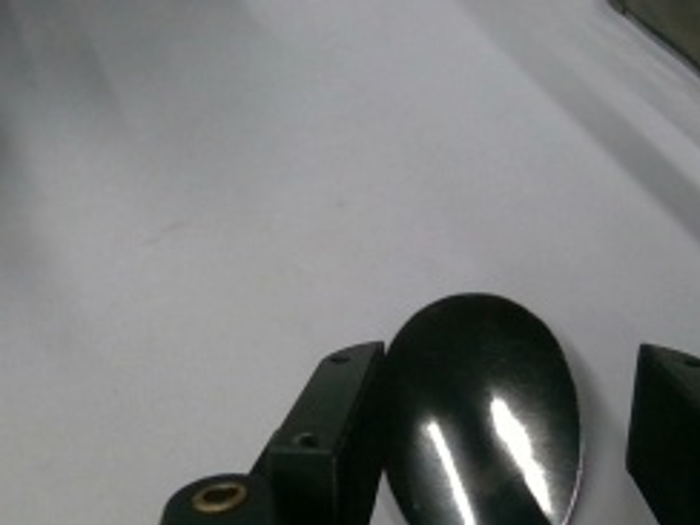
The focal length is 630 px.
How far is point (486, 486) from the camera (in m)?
0.092
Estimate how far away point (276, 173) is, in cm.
15.8
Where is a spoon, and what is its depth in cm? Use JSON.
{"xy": [483, 437], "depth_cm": 9.4}
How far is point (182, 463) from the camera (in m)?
0.127
